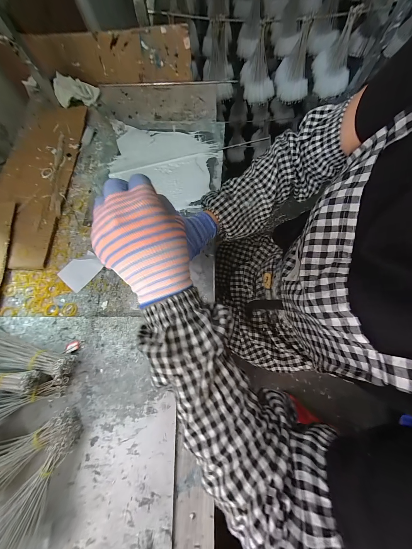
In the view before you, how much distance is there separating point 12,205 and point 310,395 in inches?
51.68

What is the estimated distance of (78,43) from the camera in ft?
1.675

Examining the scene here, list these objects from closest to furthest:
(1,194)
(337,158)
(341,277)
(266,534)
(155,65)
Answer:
(266,534), (341,277), (337,158), (1,194), (155,65)

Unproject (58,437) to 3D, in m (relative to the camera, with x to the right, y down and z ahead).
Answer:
(-0.251, 0.278, 0.326)

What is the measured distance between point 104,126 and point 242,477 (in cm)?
78.4

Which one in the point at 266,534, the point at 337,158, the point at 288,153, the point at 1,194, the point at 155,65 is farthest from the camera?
the point at 155,65

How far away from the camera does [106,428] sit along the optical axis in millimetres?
362

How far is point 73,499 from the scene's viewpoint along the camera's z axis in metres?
0.331

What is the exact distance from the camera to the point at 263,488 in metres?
0.151

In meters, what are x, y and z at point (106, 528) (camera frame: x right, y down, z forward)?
(-0.169, 0.429, 0.323)

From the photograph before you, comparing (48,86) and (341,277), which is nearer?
(341,277)

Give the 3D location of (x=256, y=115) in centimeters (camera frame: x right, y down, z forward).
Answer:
(30.4, -95.5, 115.1)

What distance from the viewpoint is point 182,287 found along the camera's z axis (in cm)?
19.2

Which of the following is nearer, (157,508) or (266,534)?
(266,534)

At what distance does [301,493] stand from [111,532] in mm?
399

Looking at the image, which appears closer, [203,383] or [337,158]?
[203,383]

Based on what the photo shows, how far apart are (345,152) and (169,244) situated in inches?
11.38

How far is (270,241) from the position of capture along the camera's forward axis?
53.2 centimetres

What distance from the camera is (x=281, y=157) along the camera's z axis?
1.037 feet

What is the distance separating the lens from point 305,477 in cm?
14.6

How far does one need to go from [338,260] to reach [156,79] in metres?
0.747

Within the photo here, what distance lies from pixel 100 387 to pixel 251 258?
0.452 m

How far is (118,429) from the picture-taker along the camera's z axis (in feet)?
1.189
